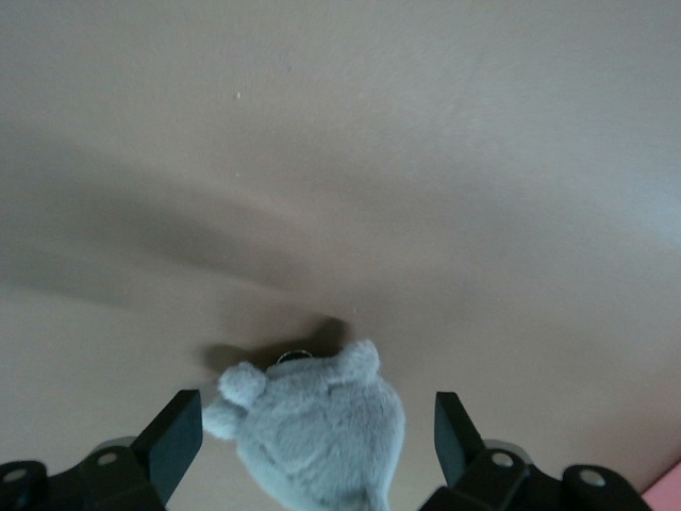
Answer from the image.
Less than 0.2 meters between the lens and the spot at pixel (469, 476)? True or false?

true

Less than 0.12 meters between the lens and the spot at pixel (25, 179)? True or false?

false

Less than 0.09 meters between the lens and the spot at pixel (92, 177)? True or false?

false

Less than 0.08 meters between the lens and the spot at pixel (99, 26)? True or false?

false

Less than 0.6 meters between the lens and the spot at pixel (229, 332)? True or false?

true

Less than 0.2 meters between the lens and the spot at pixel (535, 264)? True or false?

false

